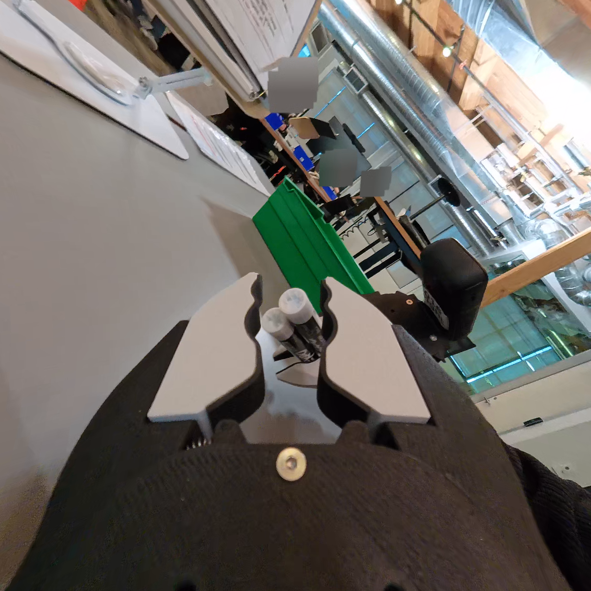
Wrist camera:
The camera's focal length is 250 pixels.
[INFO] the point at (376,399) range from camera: 6.7 centimetres
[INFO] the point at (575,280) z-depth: 310.9 centimetres
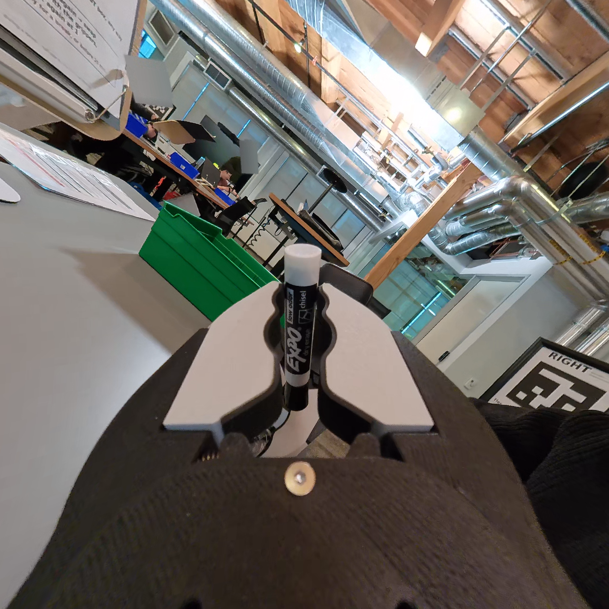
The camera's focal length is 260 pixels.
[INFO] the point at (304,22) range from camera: 366.8 centimetres
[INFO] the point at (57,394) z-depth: 17.5 centimetres
